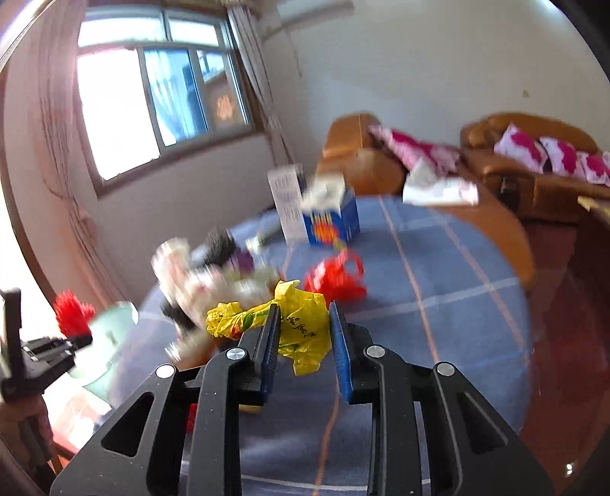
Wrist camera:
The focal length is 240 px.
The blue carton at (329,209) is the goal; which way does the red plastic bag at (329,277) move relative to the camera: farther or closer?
Farther
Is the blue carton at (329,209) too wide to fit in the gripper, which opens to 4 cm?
Yes
